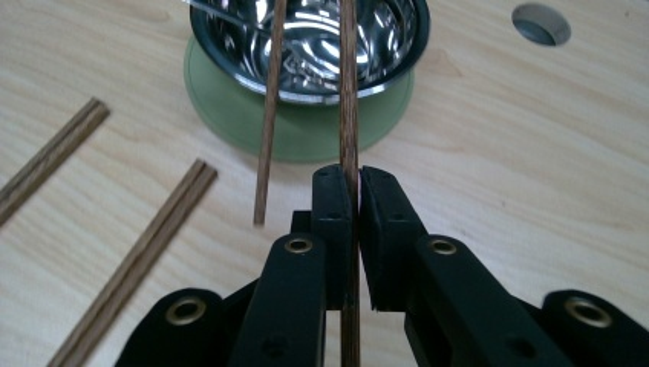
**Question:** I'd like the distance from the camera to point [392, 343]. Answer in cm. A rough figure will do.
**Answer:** roughly 17 cm

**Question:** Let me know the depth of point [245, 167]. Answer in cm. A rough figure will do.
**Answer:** roughly 20 cm

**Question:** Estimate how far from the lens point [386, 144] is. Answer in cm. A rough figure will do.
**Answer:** roughly 22 cm

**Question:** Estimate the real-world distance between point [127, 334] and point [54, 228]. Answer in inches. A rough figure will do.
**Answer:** roughly 3 in

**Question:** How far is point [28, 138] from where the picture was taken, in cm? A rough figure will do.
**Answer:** roughly 20 cm

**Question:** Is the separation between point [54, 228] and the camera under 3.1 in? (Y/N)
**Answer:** N

